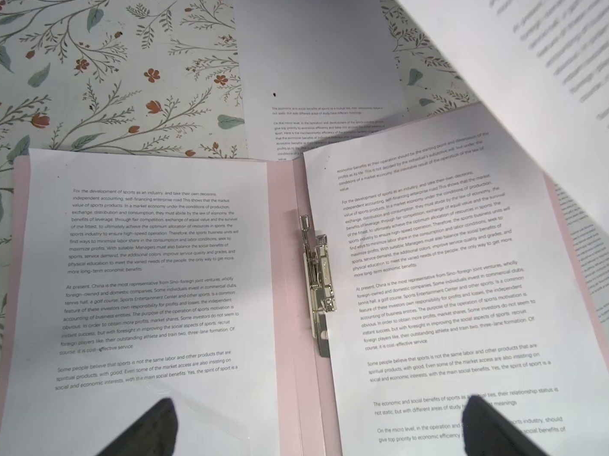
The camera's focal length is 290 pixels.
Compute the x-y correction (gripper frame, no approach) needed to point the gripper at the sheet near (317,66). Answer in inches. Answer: right by 0.1 inches, up by 4.6 inches
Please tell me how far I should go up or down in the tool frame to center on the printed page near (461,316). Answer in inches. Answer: down by 2.9 inches
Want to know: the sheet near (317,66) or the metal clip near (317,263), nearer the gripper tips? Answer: the metal clip
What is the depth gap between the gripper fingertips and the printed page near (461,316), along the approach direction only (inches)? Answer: 5.4 inches
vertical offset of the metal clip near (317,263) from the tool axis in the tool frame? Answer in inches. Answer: down by 2.1 inches
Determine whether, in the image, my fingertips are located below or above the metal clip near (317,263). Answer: below
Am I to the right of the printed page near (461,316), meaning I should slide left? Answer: no
